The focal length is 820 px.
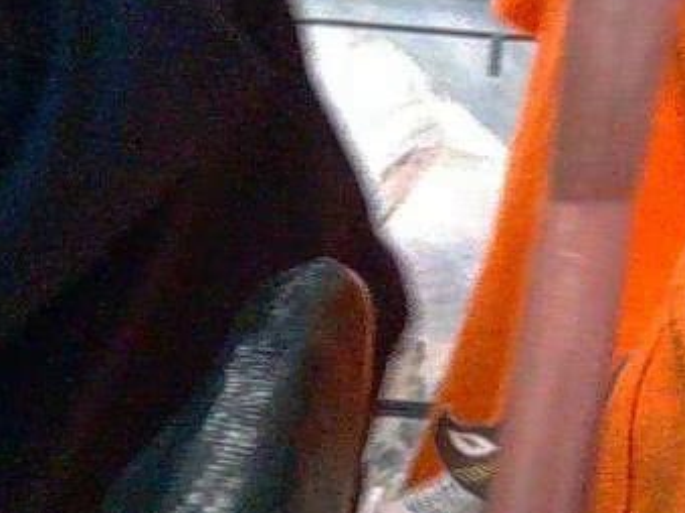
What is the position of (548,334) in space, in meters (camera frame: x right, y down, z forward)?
(0.019, 0.007, 0.074)

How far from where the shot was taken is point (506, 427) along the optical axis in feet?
0.254

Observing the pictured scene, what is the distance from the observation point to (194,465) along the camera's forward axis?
2.55 inches

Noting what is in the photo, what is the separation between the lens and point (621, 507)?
82mm

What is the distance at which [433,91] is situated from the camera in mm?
1093

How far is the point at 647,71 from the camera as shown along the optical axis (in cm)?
7.6

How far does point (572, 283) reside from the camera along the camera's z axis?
7.4 cm

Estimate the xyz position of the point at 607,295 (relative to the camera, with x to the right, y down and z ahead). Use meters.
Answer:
(0.025, 0.004, 0.074)

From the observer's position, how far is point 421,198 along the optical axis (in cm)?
100.1

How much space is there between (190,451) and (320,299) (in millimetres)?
26

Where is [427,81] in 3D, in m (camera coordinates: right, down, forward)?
(0.116, -0.235, 1.104)

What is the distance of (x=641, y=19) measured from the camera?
76 millimetres

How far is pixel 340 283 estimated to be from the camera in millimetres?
93
